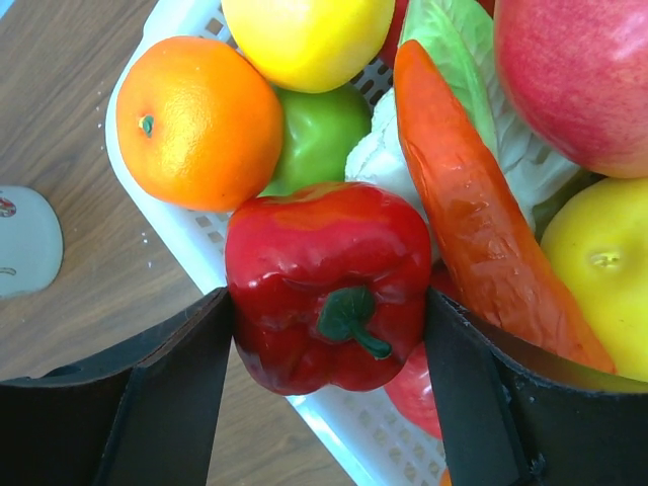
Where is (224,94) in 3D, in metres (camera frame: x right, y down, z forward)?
(-0.041, -0.059, 0.152)

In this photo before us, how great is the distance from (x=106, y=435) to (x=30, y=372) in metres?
0.443

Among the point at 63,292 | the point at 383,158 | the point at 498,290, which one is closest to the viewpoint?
the point at 498,290

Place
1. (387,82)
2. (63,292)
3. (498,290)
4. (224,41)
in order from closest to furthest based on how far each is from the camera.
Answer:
(498,290) → (224,41) → (387,82) → (63,292)

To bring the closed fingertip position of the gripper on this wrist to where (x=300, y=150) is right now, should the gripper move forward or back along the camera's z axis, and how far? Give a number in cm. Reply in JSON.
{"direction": "forward", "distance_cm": 3.9}

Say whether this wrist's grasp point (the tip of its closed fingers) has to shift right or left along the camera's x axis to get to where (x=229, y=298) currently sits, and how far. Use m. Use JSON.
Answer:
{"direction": "left", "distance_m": 0.034}

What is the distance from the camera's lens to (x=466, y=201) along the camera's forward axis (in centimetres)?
11.6

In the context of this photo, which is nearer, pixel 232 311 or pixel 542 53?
pixel 542 53

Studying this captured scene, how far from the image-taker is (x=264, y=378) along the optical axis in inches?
5.09

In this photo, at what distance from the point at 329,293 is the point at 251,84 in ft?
0.306

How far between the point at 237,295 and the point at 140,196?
4.09 inches

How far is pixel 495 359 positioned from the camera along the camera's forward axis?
0.273 feet

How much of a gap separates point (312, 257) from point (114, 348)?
0.054 m

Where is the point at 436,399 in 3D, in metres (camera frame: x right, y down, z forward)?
(0.034, 0.049, 0.129)

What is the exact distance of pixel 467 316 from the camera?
0.111 meters

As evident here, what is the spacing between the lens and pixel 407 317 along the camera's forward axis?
0.128 meters

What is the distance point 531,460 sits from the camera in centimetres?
6.9

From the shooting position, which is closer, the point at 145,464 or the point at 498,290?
the point at 145,464

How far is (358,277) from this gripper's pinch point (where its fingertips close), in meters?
0.034

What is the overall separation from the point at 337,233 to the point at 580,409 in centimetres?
7.4

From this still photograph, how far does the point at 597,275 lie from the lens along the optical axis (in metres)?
0.116

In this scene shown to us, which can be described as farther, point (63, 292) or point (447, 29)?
point (63, 292)

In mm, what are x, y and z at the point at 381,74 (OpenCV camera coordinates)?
(30, -106, 241)

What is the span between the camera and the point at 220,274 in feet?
0.614

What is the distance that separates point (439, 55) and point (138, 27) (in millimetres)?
278

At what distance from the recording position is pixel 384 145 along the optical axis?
0.159 m

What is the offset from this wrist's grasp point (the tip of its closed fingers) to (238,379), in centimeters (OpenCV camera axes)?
(-7.3, 8.6, 16.7)
